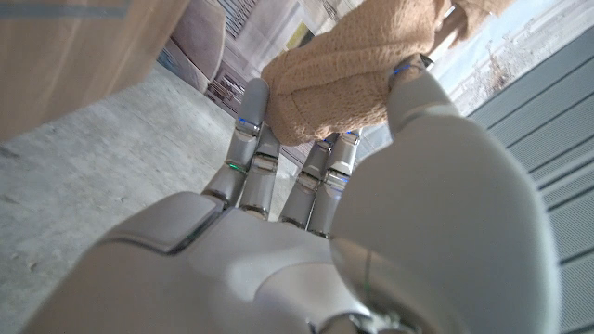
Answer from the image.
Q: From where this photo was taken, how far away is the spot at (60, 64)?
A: It's roughly 0.325 metres from the lens.
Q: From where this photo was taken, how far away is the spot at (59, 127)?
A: It's roughly 0.406 metres from the lens.
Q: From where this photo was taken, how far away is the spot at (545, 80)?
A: It's roughly 1.052 metres from the lens.
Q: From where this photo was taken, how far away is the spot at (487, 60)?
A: It's roughly 0.670 metres from the lens.
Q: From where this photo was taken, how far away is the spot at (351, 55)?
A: It's roughly 0.093 metres from the lens.
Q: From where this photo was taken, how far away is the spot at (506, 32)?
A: It's roughly 0.624 metres from the lens.
